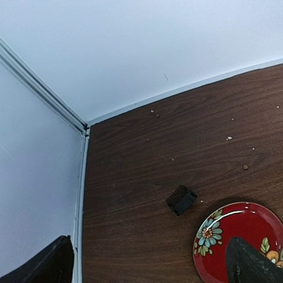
how far forward must the claw go to be level with the small black toothed guard at pixel <181, 200>
(Unit: centimetres) Leave out the unit.
Answer: 22.1
To center the gripper on the small black toothed guard at pixel <181, 200>, go left or right?
Answer: right
